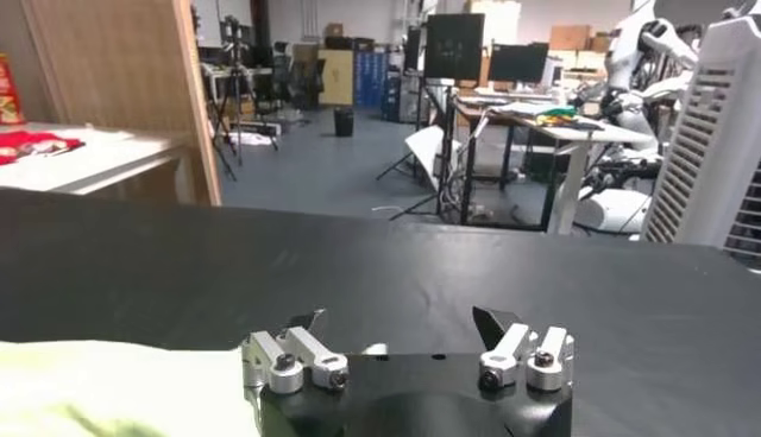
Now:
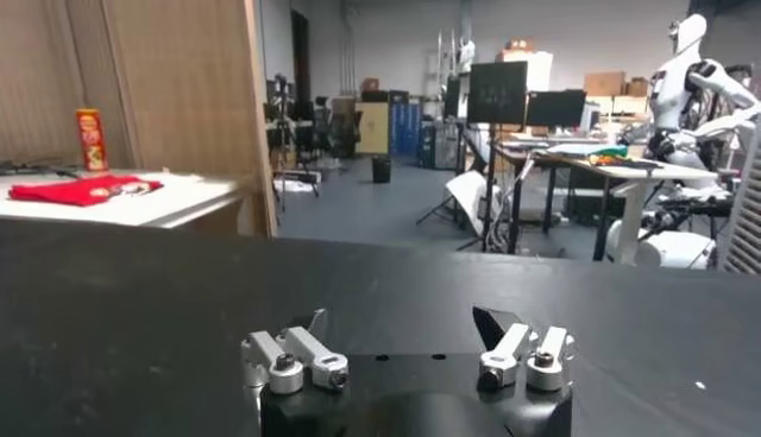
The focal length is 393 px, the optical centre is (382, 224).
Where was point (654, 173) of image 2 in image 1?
[594, 136]
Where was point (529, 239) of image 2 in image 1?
[485, 196]
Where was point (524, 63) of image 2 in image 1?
[482, 16]
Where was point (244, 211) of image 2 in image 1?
[182, 171]
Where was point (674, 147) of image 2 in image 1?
[623, 108]
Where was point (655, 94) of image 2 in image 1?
[610, 52]
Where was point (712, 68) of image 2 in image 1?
[663, 28]
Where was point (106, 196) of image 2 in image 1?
[13, 156]
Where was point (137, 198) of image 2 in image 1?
[51, 159]
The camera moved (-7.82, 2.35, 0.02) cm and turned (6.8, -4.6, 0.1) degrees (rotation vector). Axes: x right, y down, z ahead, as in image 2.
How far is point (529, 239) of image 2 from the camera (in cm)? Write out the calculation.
Same point in image 1: (485, 196)
Lens distortion: small
Corrected for the turn = (485, 196) rotated by (-6.8, 4.6, -0.1) degrees = (519, 242)
Disparity in x = 519 - 529 = -10 px
Pixels from centre = 519 - 382 = 137 px
Depth = (focal length * move right - pixels from centre * move ahead) / disparity = (393 * (-7.82) - 137 * 0.02) / (-10) = (-3073.26 - 2.74) / (-10) = -3076 / (-10) = 307.6 cm
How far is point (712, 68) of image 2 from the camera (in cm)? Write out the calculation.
Same point in image 1: (663, 28)
Lens distortion: small
Corrected for the turn = (663, 28) rotated by (-6.8, 4.6, -0.1) degrees = (697, 73)
Disparity in x = 697 - 712 = -15 px
Pixels from centre = 697 - 382 = 315 px
Depth = (focal length * move right - pixels from centre * move ahead) / disparity = (393 * (-7.82) - 315 * 0.02) / (-15) = (-3073.26 - 6.3) / (-15) = -3079.56 / (-15) = 205.3 cm
